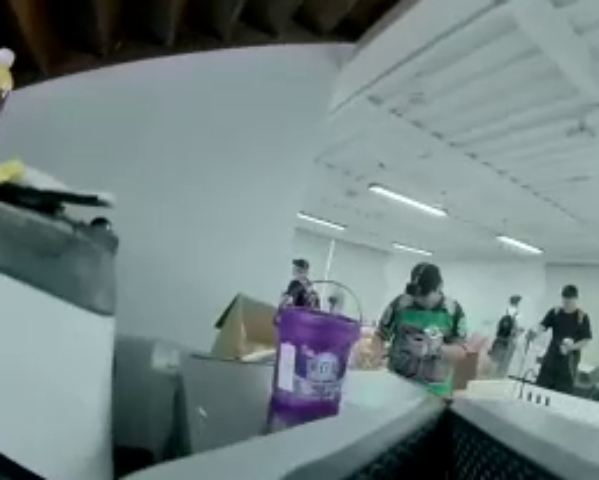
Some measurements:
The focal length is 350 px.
additional distance the spot at [400, 84] beyond the spot at [233, 161]: 60 cm
purple bucket (x, y): [312, 355]
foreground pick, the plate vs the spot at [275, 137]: Not in frame
